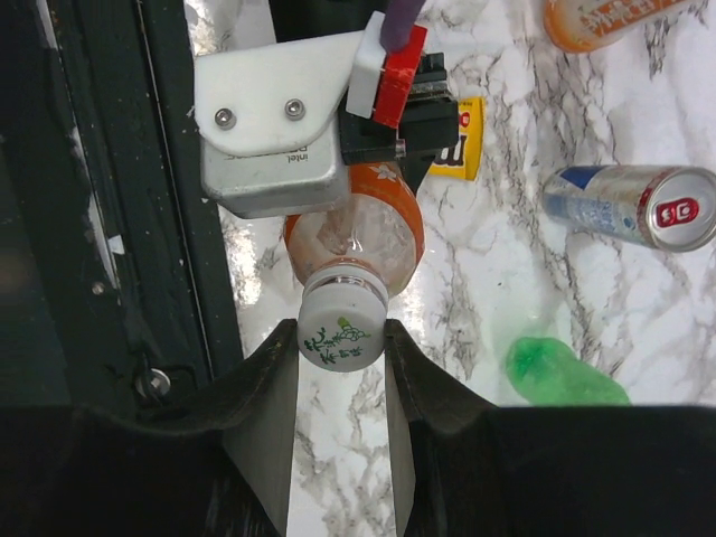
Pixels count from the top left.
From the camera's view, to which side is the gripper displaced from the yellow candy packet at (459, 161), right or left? Left.
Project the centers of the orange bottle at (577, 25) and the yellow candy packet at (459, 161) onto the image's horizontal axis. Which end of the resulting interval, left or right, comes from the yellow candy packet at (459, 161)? Left.
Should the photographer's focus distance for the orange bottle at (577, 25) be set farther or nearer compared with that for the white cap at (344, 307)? Farther.
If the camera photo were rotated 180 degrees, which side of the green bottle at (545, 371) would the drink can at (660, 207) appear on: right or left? Left.
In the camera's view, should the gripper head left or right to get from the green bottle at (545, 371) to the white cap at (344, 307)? Left.
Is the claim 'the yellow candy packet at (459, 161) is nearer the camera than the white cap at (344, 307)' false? Yes.
